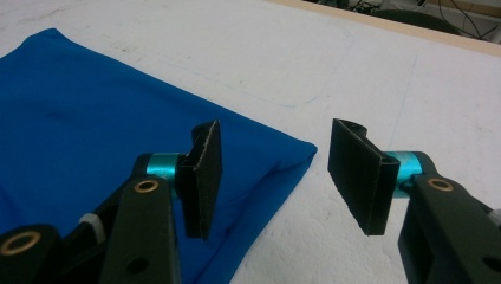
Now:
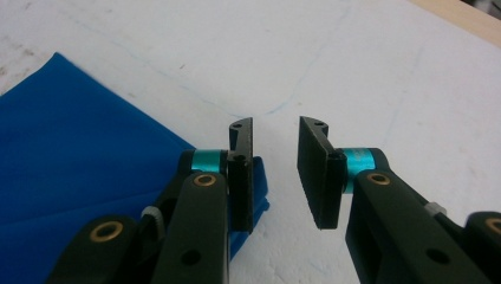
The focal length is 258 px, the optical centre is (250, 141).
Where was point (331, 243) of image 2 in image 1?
hidden
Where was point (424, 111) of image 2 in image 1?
[428, 94]
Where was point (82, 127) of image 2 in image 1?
[180, 114]
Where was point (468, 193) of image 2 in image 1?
[481, 143]
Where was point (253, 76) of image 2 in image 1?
[291, 83]
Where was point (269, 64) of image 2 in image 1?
[301, 75]
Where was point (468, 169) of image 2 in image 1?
[476, 128]
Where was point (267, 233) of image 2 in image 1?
[318, 173]
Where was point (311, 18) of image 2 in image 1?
[327, 48]
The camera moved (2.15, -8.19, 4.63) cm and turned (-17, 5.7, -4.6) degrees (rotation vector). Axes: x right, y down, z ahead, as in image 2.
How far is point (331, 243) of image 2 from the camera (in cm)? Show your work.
Same point in image 1: hidden, so can't triangulate
Depth ≈ 14.5 cm
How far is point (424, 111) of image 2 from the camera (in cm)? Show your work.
Same point in image 1: (428, 94)
Lens distortion: small
With the camera's turn undone = (428, 94) rotated by (17, -5.7, 4.6) degrees = (413, 29)
Shift in y = 29 − 111 = -82 px
Pixels from centre = 29 − 141 = -112 px
Depth = (focal length × move down − pixels from centre × move ahead) / shift = (258 × (-8.19) − (-112) × 4.63) / (-82) = (-2113.02 − (-518.56)) / (-82) = -1594.46 / (-82) = 19.4 cm
